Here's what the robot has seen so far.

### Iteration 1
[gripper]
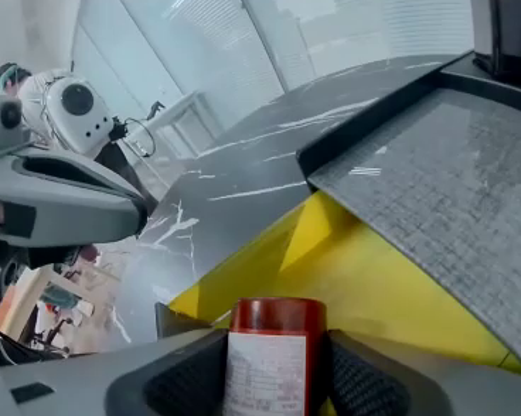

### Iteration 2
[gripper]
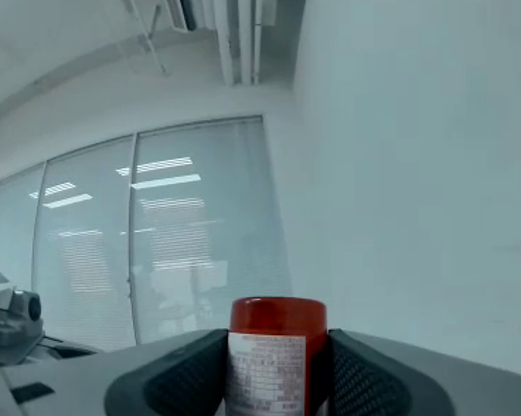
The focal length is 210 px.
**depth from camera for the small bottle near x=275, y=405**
about 6.4 centimetres

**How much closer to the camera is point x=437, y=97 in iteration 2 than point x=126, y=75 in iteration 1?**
178.4 centimetres

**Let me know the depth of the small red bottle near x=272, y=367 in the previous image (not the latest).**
about 7.0 centimetres

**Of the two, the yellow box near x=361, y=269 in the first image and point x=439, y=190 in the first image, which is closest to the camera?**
point x=439, y=190 in the first image

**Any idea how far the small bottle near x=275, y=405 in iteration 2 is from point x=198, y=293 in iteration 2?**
about 143.2 centimetres

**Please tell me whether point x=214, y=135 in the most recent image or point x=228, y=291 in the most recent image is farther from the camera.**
point x=214, y=135 in the most recent image

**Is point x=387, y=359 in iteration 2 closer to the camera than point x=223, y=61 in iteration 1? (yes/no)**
yes

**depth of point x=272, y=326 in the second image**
about 7.4 centimetres

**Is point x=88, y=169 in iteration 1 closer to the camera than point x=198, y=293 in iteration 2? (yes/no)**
yes

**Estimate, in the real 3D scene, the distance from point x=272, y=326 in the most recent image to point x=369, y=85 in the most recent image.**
about 84.1 centimetres

